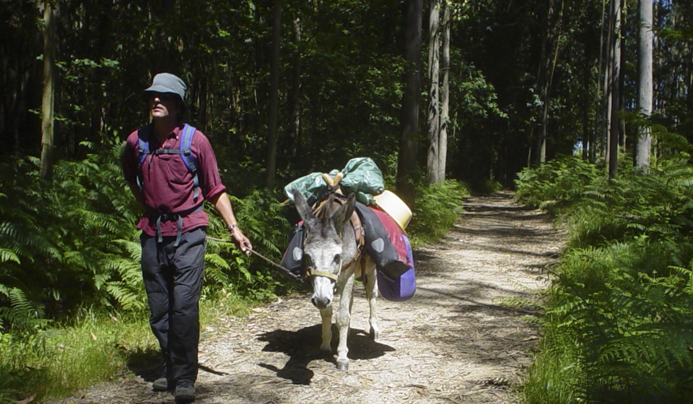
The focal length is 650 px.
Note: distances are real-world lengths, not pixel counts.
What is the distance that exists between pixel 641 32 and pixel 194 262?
1386cm

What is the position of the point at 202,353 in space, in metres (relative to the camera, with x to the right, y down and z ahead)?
(-1.40, 1.47, 6.40)

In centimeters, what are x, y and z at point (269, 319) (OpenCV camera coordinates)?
(-92, 141, 785)

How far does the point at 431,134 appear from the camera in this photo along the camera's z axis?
73.4 ft

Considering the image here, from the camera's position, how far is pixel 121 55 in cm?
1400

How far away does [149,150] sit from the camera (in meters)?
5.03

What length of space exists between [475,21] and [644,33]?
72.2ft

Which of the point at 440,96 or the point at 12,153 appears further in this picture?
the point at 440,96

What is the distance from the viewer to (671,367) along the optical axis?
376 centimetres

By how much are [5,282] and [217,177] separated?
9.12 ft

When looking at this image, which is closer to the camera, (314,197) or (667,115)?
(314,197)

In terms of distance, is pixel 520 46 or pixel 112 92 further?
pixel 520 46

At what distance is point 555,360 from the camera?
5.35 metres

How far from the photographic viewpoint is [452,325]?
7511 millimetres

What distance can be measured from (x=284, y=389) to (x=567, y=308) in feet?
8.84

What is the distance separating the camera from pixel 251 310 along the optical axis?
8170 mm

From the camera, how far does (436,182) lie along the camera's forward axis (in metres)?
24.0

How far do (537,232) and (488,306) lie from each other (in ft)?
30.3

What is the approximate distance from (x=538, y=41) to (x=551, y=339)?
3592 centimetres

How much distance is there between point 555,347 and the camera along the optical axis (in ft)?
19.0

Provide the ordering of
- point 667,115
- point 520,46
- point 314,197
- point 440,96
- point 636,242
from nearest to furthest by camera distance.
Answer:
point 314,197
point 636,242
point 667,115
point 440,96
point 520,46

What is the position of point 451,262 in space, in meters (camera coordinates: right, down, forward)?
(1.97, 1.13, 12.18)

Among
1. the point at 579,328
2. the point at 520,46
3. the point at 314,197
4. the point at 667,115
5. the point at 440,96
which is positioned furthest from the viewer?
the point at 520,46
